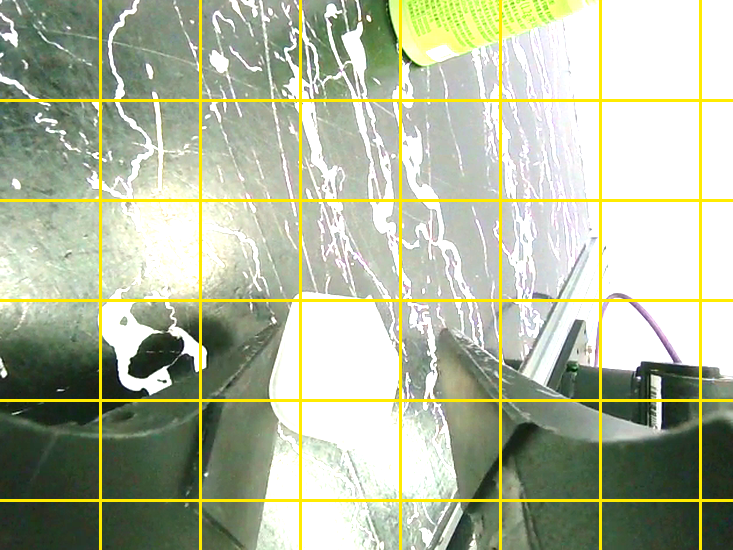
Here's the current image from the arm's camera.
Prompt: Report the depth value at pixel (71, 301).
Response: 114 millimetres

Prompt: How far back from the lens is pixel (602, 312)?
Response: 596 millimetres

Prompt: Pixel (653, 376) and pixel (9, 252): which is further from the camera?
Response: Pixel (653, 376)

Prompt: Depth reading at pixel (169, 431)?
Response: 64 millimetres

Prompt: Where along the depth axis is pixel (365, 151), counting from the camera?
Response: 214 millimetres

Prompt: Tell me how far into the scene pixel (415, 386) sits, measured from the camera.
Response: 243 millimetres

